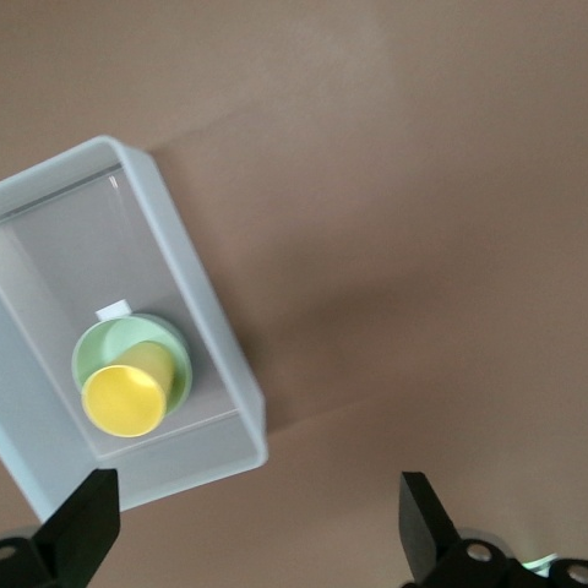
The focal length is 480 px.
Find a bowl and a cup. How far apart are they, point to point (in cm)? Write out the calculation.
Bowl: at (172, 350), depth ≈ 52.5 cm
Cup: at (125, 391), depth ≈ 45.7 cm
Difference across the image ≈ 4.3 cm
Depth difference = 52.5 − 45.7 = 6.8 cm
Distance = √(difference across the image² + depth difference²) = √(4.3² + 6.8²) = 8.0 cm
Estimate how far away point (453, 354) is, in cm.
53.0
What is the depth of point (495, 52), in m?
0.44
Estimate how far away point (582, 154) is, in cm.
46.3
